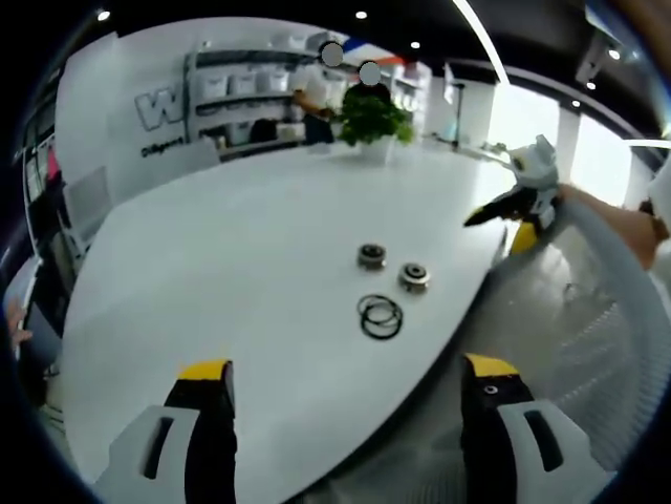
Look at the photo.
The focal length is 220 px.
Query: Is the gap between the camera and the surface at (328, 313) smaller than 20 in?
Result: yes
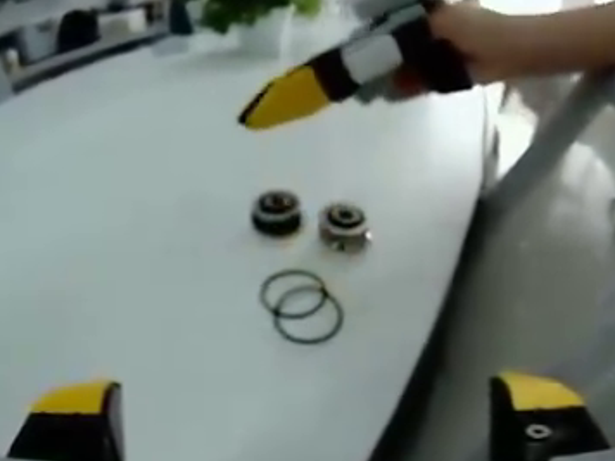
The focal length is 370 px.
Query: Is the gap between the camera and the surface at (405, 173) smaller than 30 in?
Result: yes
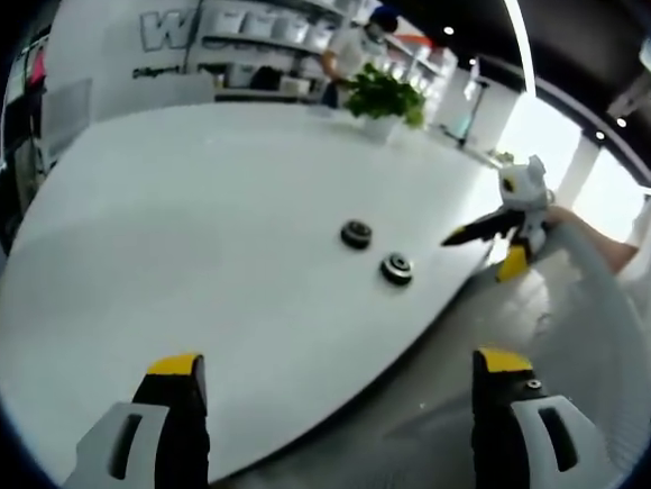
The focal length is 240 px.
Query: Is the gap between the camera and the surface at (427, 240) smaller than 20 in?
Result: yes
